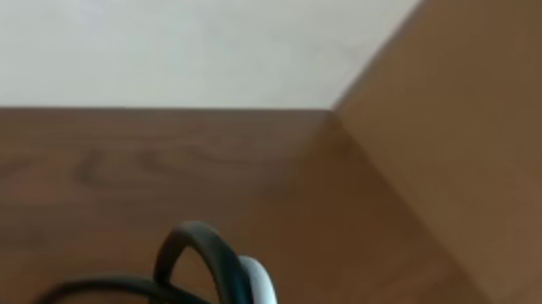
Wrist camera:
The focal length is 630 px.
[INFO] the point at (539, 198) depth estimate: 35.1 inches
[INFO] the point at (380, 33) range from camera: 39.0 inches
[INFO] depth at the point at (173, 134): 29.8 inches
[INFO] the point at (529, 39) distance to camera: 34.7 inches
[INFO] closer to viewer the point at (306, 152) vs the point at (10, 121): the point at (10, 121)
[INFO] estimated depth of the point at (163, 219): 25.0 inches
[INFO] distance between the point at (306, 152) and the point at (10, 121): 17.9 inches
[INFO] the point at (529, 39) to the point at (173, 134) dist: 20.2 inches
